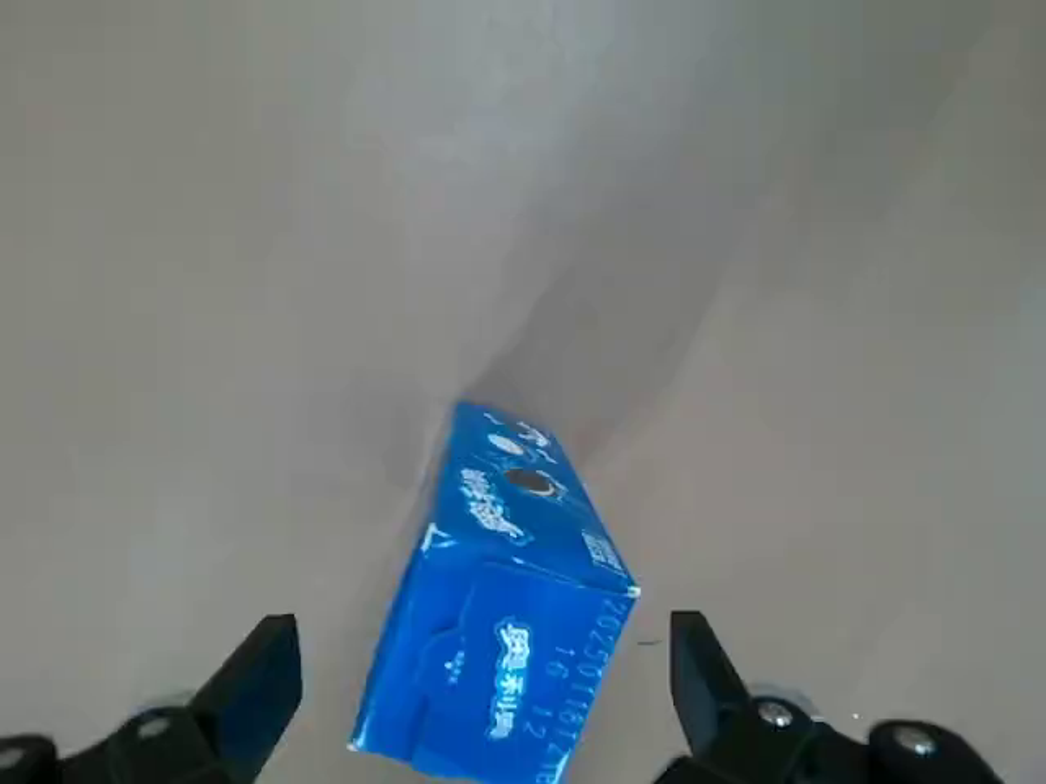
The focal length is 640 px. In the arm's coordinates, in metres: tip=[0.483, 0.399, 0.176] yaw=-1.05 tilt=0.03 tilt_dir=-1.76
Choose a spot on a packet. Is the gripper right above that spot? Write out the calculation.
Packet: at (507, 601)
Where the gripper would land: (490, 616)
Gap right in the image ≈ 0.004 m
Gap up in the image ≈ 0.008 m
Image right, in the arm's axes = (cos(yaw), sin(yaw)) = (cos(-1.05), sin(-1.05)) = (0.498, -0.867)
Image up, in the arm's axes = (-sin(yaw), cos(yaw)) = (0.867, 0.498)
Move = gap right × image right + gap up × image up = 0.004 × (0.498, -0.867) + 0.008 × (0.867, 0.498) = (0.009, 0.001) m
New position = tip + move = (0.483, 0.399) + (0.009, 0.001) = (0.492, 0.400) m
Distance to move = √(0.009² + 0.001²) = 0.009 m
Lined up (within 0.02 m)? 0.009 < 0.02, so yes
